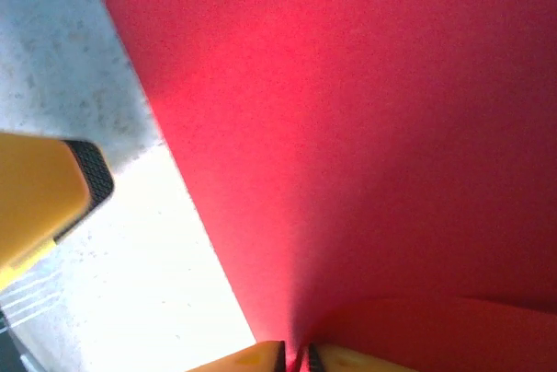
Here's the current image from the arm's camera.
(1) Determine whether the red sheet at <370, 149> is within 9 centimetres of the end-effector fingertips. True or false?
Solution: True
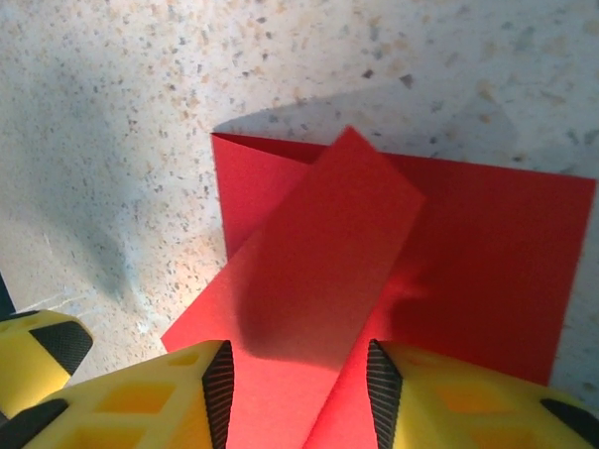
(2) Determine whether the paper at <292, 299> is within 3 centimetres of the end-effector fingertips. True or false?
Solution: True
